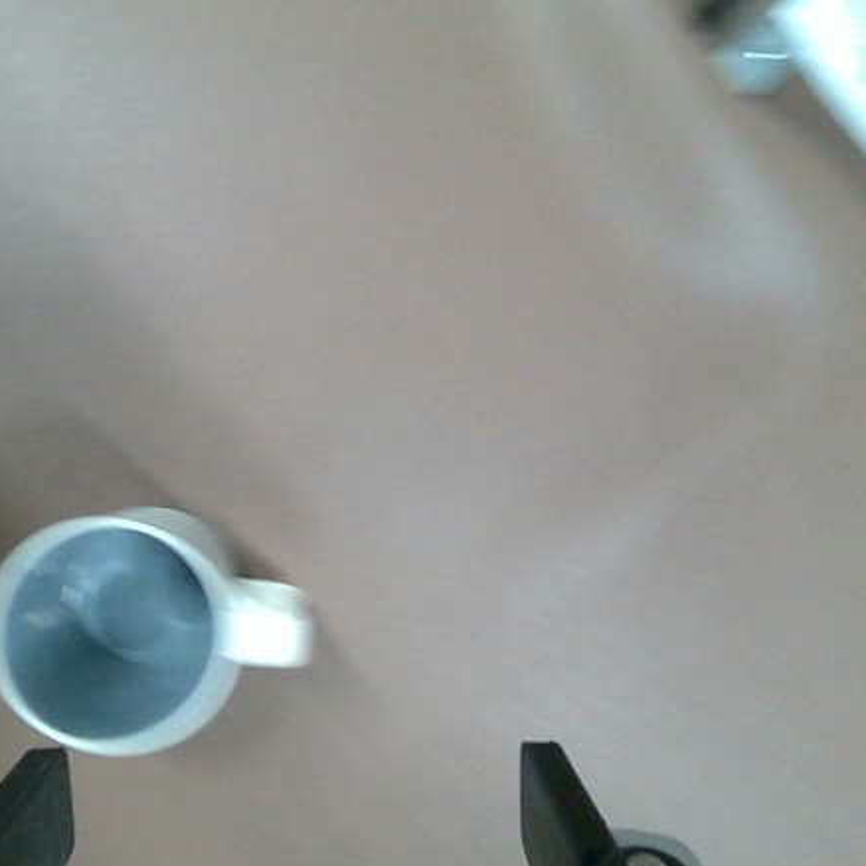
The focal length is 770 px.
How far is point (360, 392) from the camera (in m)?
0.36
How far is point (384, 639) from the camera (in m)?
0.37
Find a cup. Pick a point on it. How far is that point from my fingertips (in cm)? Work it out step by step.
Where the fingertips would meet: pixel (298, 756), depth ≈ 16.4 cm
Cup: pixel (121, 623), depth ≈ 33.9 cm
Forward = object depth - fingertip depth = 33.9 - 16.4 = 17.5 cm
Right of the fingertips ≈ -9.0 cm
Down from the fingertips ≈ 0.5 cm
Total distance = √(forward² + right² + down²) = √(17.5² + (-9.0)² + 0.5²) = 19.7 cm
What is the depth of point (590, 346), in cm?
36.7
